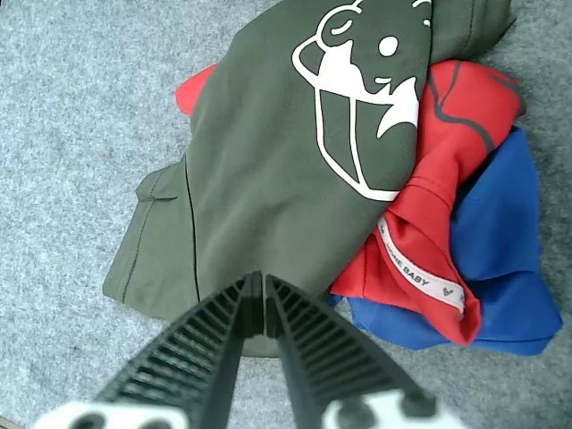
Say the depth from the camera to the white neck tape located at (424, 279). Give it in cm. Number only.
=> 18.5
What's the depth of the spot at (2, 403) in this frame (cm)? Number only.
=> 33.5
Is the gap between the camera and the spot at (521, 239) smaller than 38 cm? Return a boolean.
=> true
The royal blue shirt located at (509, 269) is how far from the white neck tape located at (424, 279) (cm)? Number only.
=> 4.7
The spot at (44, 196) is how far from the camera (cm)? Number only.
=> 33.7
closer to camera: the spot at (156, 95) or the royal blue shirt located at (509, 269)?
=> royal blue shirt located at (509, 269)
